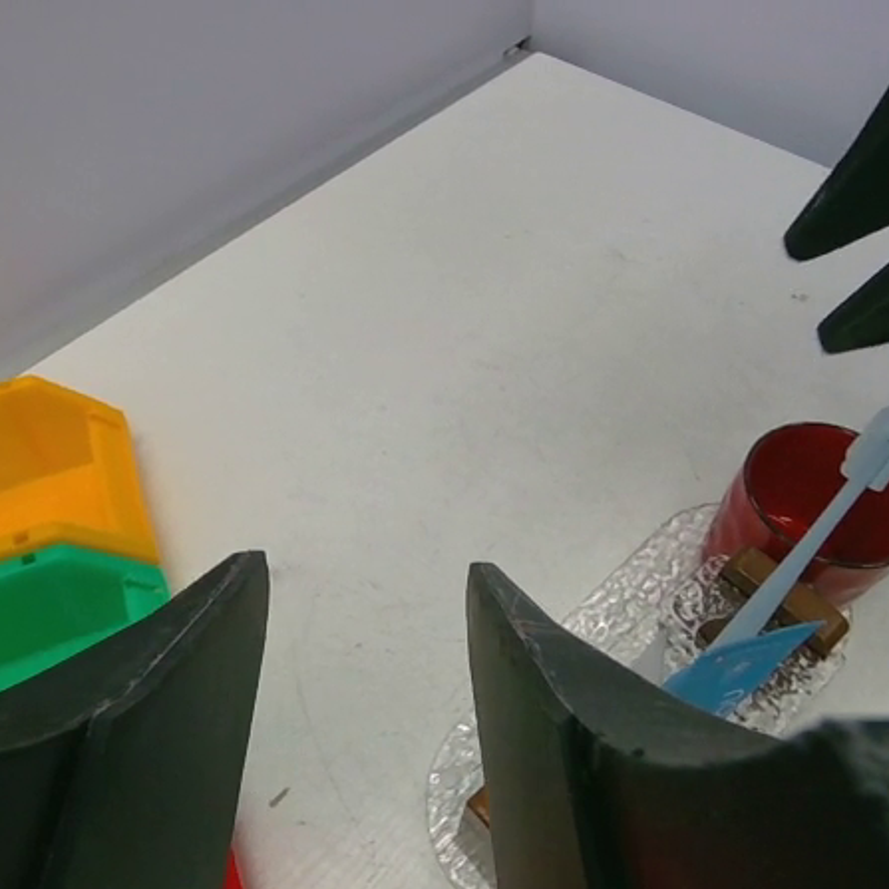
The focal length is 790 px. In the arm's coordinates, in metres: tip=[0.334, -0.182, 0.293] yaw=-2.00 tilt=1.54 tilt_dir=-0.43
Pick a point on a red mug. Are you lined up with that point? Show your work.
Red mug: at (788, 478)
Where the gripper would land if lowered vertically: (386, 878)
Gap right in the image ≈ 0.222 m
Gap up in the image ≈ 0.196 m
Image right, in the arm's axes = (cos(yaw), sin(yaw)) = (cos(-2.00), sin(-2.00)) = (-0.416, -0.909)
Image up, in the arm's axes = (-sin(yaw), cos(yaw)) = (0.909, -0.416)
Move = gap right · image right + gap up · image up = 0.222 · (-0.416, -0.909) + 0.196 · (0.909, -0.416) = (0.086, -0.283) m
New position = tip + move = (0.334, -0.182) + (0.086, -0.283) = (0.420, -0.465) m
Length of the move = √(0.086² + (-0.283)²) = 0.296 m
Lined up (within 0.02 m)? 0.296 ≥ 0.02, so no
